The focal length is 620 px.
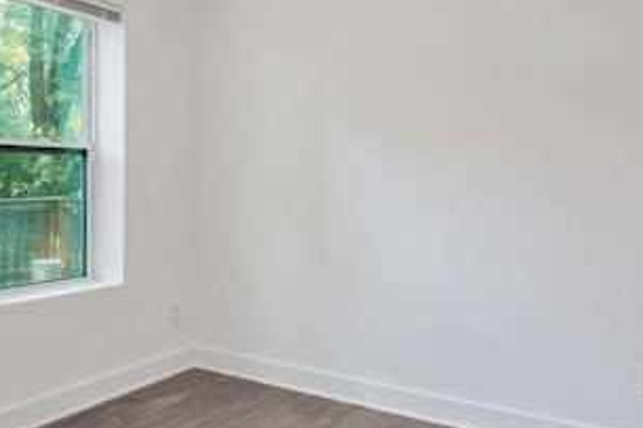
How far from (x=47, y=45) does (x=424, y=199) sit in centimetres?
199

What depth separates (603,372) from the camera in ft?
9.05

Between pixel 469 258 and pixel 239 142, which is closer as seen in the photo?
pixel 469 258

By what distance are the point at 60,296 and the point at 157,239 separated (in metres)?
0.72

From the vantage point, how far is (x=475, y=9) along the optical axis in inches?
114

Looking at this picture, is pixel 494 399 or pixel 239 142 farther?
pixel 239 142

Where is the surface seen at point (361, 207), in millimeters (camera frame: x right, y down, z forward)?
(183, -39, 3217)

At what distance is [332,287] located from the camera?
3323 mm

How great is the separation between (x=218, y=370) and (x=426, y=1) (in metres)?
2.31

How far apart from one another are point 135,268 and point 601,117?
2334mm

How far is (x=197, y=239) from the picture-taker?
12.2ft

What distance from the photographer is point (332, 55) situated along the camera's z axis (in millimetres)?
3246

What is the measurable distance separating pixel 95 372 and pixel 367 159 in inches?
68.8

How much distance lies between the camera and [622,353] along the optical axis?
8.92 feet

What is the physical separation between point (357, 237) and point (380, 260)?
6.5 inches

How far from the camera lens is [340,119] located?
10.6 feet

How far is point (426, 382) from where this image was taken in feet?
10.2

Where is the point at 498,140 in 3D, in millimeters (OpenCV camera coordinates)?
(762, -335, 2891)

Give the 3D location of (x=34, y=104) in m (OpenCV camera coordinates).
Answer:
(-1.40, -0.54, 2.84)

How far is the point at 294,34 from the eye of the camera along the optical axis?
11.0 ft
